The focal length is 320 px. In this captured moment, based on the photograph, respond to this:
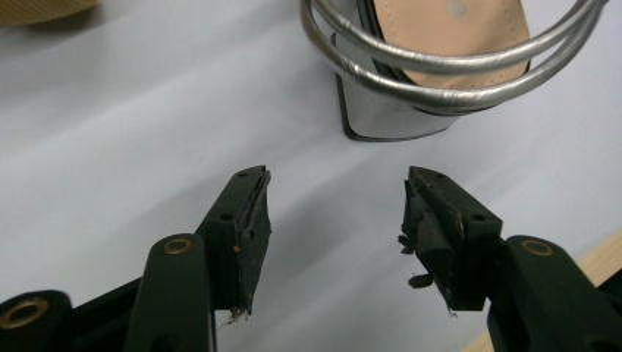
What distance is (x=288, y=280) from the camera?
127 mm

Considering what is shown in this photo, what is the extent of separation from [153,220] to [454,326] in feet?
0.425

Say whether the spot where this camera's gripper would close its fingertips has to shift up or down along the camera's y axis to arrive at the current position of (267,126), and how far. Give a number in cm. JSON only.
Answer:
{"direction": "up", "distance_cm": 2.8}

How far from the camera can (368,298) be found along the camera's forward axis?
12.9cm

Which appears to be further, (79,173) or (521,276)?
(79,173)

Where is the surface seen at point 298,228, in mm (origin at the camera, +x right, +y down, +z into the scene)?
(-4, 22, 131)

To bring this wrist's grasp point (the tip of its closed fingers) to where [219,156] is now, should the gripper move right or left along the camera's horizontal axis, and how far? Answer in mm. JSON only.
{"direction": "left", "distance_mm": 48}

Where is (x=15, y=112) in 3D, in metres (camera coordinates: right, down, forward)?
(-0.120, -0.026, 0.128)

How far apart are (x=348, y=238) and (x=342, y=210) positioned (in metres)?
0.012

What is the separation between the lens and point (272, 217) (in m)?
0.131

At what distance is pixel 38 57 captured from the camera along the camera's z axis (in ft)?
0.437

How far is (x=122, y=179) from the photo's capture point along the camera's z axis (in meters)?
0.128

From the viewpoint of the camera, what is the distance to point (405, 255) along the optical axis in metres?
0.133

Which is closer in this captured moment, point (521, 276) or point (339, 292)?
point (521, 276)

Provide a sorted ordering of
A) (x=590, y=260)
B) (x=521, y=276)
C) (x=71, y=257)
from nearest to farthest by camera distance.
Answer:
(x=521, y=276)
(x=71, y=257)
(x=590, y=260)

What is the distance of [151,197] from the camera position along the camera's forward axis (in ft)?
0.418

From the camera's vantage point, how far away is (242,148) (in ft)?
0.441

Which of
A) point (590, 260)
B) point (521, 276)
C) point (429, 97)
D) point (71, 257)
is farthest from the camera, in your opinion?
point (590, 260)

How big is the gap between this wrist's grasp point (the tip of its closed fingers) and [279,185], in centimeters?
3.1

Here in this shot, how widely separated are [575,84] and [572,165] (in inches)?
1.67

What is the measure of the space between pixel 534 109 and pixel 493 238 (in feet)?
0.377

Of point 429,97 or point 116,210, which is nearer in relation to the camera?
point 429,97

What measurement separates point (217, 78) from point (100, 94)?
0.049 m

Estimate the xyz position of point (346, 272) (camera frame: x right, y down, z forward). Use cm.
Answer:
(1.5, 4.0, 13.0)

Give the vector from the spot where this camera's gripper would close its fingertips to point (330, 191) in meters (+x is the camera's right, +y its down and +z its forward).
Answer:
(-0.002, 0.000, 0.022)

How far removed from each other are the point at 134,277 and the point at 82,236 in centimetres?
2.6

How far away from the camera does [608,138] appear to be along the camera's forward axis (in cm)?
15.3
